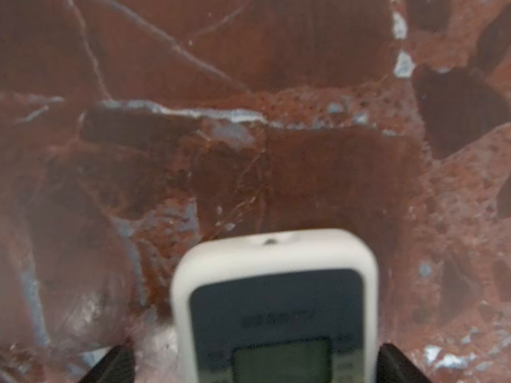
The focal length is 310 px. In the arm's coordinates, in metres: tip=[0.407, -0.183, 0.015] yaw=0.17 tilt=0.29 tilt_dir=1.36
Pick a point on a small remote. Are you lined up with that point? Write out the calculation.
Small remote: pixel (275, 342)
Going straight down, the gripper lands at: (250, 366)
Gap right in the image ≈ 0.006 m
Gap up in the image ≈ 0.015 m
Image right, in the arm's axes = (cos(yaw), sin(yaw)) = (cos(0.17), sin(0.17)) = (0.986, 0.169)
Image up, in the arm's axes = (-sin(yaw), cos(yaw)) = (-0.169, 0.986)
Move = gap right × image right + gap up × image up = 0.006 × (0.986, 0.169) + 0.015 × (-0.169, 0.986) = (0.003, 0.016) m
Target = tip + move = (0.407, -0.183) + (0.003, 0.016) = (0.410, -0.167) m
Length of the move = √(0.003² + 0.016²) = 0.016 m
Lined up (within 0.02 m)? 0.016 < 0.02, so yes
